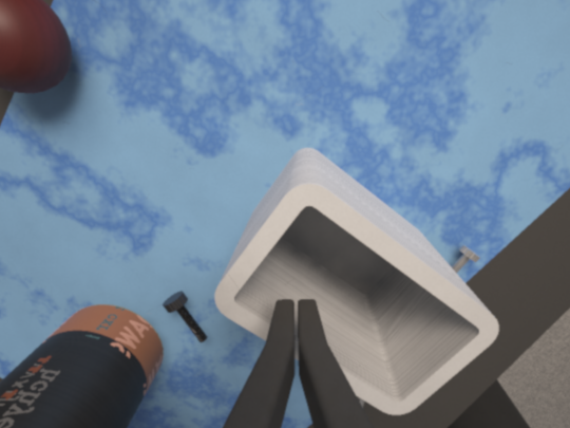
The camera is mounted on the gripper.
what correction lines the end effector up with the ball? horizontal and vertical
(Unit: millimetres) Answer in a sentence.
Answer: The planar move that aligns the end effector with the ball is 109 millimetres to the left and 88 millimetres up.
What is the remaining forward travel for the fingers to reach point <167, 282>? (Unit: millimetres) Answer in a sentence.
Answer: The forward offset of point <167, 282> from the gripper's fingertips along the gripper's pointing direction is 97 millimetres.
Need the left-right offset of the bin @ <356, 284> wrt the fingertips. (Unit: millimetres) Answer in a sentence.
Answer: The left-right offset of the bin with respect to the end effector is 37 millimetres to the right.
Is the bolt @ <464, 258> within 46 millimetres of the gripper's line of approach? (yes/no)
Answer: No.
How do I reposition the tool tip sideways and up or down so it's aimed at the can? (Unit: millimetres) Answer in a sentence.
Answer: The planar move that aligns the end effector with the can is 104 millimetres to the left and 59 millimetres down.
